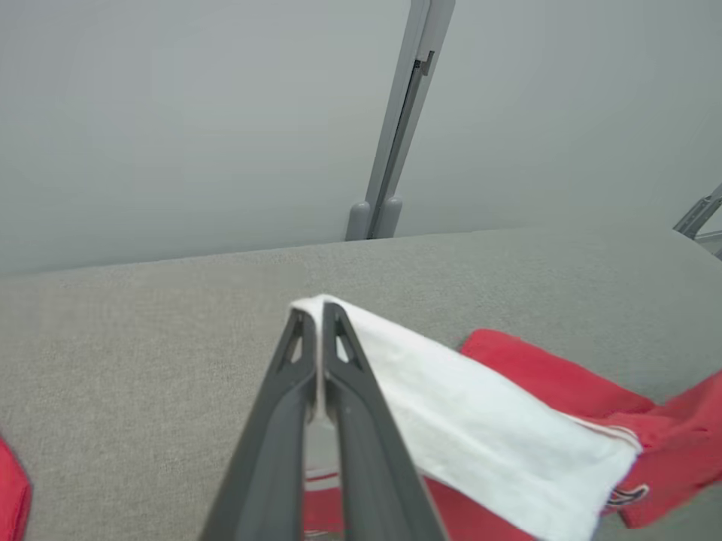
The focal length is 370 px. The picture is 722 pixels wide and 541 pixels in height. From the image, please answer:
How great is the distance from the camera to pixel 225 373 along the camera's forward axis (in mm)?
286

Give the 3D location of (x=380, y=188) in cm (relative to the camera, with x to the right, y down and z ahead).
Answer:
(3.8, -16.2, 73.8)

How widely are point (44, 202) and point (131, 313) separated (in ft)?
1.164

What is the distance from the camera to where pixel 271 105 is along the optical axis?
21.15 inches

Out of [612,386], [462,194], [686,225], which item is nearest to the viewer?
[612,386]

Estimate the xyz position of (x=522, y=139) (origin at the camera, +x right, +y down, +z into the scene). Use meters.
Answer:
(0.314, -0.257, 0.756)

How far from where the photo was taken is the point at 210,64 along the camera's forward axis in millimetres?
472

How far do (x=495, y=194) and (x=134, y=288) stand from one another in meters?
0.746

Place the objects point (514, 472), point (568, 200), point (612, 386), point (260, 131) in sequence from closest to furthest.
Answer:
point (514, 472), point (612, 386), point (260, 131), point (568, 200)

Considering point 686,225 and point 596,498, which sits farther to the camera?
point 686,225

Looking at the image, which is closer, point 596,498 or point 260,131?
point 596,498

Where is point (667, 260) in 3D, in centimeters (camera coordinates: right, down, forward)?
(42.9, -1.4, 54.1)

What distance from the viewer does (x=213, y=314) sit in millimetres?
331

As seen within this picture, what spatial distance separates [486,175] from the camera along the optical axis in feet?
2.609

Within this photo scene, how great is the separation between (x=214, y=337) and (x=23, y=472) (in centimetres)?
15.6

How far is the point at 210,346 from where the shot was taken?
0.994 ft

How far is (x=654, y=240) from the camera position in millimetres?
583

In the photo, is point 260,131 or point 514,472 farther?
point 260,131

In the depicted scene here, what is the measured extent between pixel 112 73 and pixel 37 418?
0.416m

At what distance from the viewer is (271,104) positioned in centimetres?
53.6

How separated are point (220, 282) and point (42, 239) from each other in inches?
16.41

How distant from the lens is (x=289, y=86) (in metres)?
0.528

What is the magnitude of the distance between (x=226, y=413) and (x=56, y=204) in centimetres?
48.9
